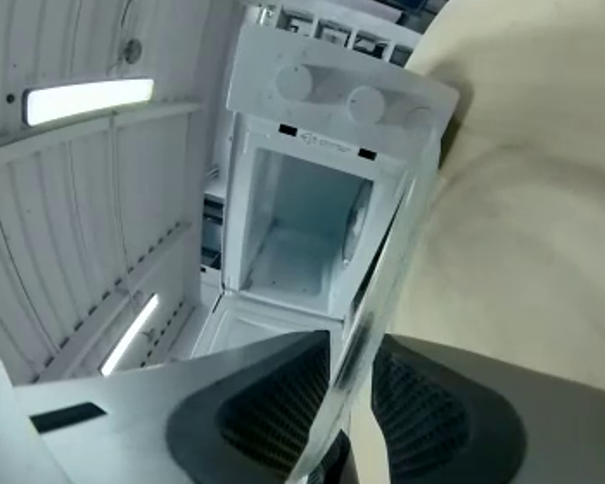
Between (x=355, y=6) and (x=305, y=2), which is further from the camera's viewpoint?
(x=355, y=6)

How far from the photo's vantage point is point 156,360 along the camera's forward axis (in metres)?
4.189

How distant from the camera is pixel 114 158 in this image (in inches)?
92.81

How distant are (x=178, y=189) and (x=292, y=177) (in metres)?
3.841

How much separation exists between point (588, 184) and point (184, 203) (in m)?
4.656

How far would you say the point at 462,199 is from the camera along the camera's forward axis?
0.219 metres

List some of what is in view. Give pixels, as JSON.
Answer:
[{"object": "plate", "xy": [374, 287]}]

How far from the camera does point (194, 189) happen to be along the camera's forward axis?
13.362ft

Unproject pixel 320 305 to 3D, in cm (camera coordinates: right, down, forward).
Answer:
(3.3, 12.2, 50.4)

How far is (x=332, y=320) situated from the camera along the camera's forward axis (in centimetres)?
48.4

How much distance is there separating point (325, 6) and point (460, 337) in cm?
352.8

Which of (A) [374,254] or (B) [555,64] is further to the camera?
(A) [374,254]

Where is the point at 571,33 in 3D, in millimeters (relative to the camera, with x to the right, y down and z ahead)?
(186, -146, 89)

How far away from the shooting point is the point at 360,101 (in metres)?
0.223

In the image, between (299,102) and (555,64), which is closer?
(555,64)

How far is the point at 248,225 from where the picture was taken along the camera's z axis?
405 millimetres

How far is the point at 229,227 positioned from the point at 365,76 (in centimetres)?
28.3

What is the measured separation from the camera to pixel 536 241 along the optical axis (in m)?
0.125
